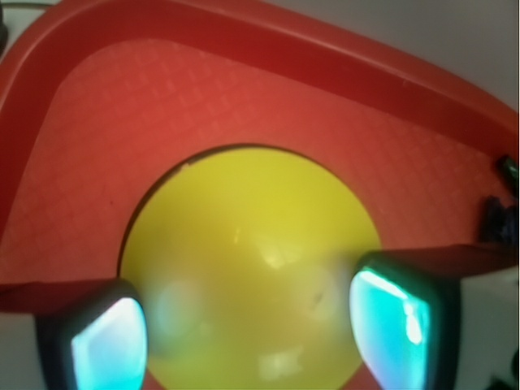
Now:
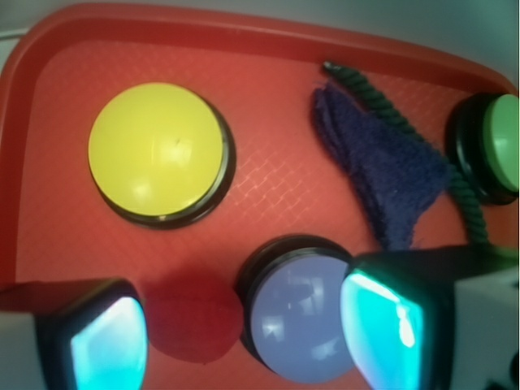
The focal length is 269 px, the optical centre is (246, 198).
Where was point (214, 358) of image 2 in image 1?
out of view
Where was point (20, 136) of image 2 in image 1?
[12, 168]
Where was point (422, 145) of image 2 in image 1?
out of view
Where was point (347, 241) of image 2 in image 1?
out of view
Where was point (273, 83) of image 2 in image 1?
[430, 172]
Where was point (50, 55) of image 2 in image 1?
[92, 48]
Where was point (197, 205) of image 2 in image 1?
out of view
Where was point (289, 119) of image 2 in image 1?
[445, 235]
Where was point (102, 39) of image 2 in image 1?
[181, 42]
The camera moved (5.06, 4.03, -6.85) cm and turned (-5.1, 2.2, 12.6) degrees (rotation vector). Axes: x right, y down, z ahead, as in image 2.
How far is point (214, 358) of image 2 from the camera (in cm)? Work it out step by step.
In image 1: out of view, so can't triangulate
Depth ≈ 13.4 cm
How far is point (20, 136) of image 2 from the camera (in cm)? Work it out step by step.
In image 1: (12, 168)
Lens distortion: too large to triangulate
Depth ≈ 15.8 cm
